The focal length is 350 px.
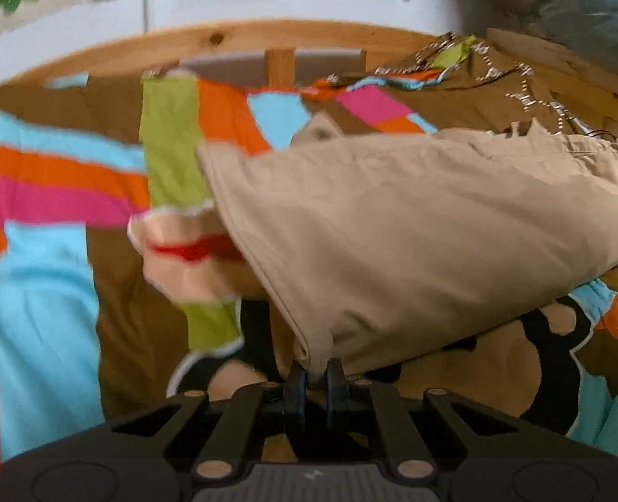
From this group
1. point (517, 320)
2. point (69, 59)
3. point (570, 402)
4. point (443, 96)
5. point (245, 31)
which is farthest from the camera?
point (443, 96)

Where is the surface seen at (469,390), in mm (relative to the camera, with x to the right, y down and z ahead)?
(95, 81, 176)

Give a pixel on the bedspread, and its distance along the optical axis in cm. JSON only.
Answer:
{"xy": [44, 253], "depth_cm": 17.4}

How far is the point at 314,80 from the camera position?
1.904 ft

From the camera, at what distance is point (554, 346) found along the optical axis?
0.203 metres

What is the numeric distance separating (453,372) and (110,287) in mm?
214

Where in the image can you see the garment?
(404, 243)

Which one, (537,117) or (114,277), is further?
(537,117)

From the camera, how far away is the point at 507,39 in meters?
0.639

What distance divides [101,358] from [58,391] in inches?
1.18

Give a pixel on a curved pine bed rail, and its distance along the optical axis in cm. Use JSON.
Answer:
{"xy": [219, 43], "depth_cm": 45.9}

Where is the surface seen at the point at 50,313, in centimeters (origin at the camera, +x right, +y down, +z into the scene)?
(-13.7, 2.8, 14.1)

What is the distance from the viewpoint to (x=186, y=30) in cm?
42.5

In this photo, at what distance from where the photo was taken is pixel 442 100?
534 mm

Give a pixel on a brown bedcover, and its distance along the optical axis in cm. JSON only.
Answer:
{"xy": [136, 290], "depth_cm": 20.1}

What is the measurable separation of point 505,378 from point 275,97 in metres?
0.485

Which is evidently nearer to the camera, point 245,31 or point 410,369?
point 410,369

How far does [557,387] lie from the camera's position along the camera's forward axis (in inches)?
6.84

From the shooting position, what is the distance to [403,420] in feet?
0.244

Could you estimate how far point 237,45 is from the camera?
1.552ft

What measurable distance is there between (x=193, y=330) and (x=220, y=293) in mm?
40
